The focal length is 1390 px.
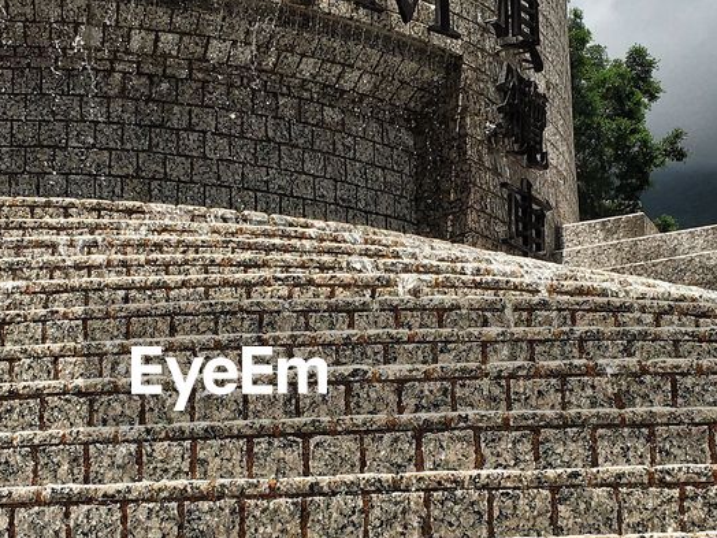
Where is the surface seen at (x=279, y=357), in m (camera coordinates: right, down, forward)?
(-0.37, 0.42, 6.46)

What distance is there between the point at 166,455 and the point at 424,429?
106 cm

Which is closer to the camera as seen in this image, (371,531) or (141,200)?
(371,531)

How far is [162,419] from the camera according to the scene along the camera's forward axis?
6101 mm

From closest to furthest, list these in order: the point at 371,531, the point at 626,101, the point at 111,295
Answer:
the point at 371,531 < the point at 111,295 < the point at 626,101

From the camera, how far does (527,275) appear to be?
9.31 m

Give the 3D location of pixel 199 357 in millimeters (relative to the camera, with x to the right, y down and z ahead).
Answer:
(-753, 421, 6523)

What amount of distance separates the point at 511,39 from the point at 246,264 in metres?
8.19

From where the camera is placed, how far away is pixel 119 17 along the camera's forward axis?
13899 millimetres

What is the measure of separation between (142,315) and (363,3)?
8188mm

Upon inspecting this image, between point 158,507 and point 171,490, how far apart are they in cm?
8

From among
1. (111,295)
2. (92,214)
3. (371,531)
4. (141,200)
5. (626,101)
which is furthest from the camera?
(626,101)

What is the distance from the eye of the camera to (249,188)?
14197 millimetres

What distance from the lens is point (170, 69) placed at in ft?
46.7

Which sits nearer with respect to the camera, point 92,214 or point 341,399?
point 341,399

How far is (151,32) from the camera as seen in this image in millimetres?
13987

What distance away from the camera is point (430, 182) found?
15682 millimetres

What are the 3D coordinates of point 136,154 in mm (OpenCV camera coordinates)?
(-2226, -1142, 13968)

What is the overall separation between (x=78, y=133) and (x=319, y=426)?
8976mm

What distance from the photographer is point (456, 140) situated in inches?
611

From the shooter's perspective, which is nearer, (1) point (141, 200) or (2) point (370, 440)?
(2) point (370, 440)

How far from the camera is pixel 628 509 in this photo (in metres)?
4.72

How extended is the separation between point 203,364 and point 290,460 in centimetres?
111
